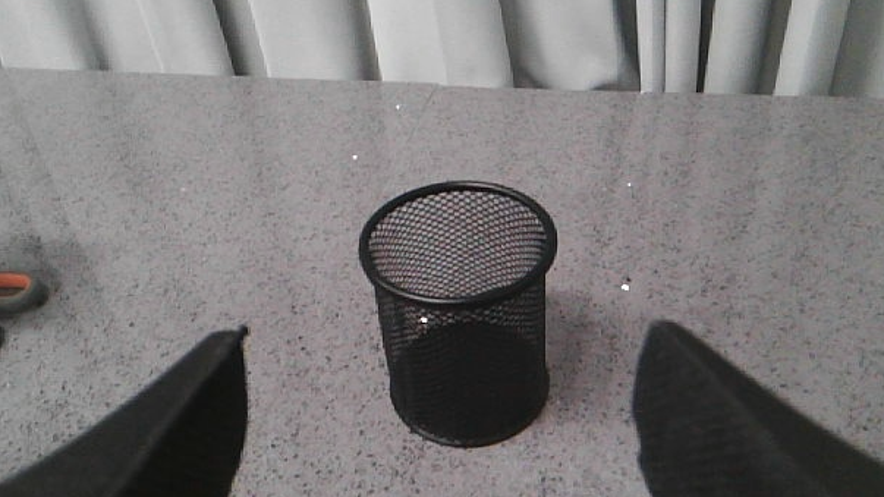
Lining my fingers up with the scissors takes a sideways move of 27.7cm to the left.
